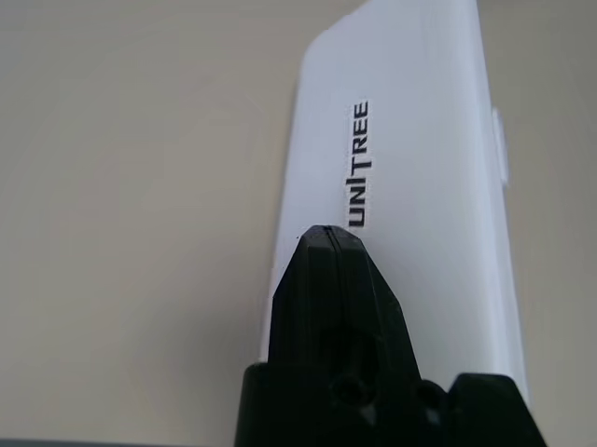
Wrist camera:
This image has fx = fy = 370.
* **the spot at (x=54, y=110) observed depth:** 212 mm
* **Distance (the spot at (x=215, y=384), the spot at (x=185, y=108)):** 144 mm
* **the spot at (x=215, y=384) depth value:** 146 mm
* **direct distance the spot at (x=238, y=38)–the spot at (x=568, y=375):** 235 mm
